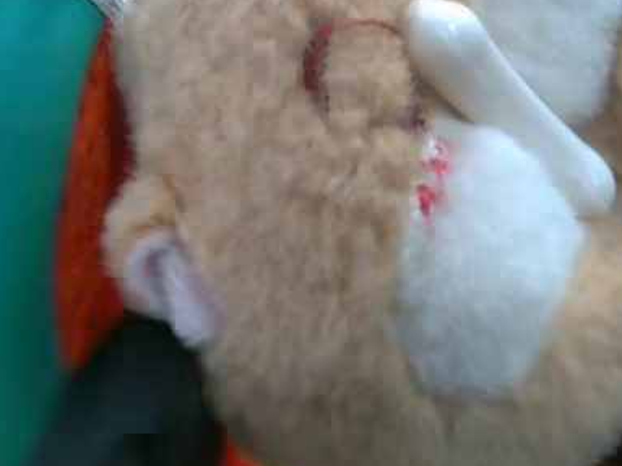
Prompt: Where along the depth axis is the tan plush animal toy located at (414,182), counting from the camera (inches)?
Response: 2.5

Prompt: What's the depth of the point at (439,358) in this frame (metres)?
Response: 0.061

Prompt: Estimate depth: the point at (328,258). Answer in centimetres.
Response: 6.2

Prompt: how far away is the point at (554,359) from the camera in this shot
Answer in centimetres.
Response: 6.1

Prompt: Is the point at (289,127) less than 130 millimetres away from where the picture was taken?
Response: yes

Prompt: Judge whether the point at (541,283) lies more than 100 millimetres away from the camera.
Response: no

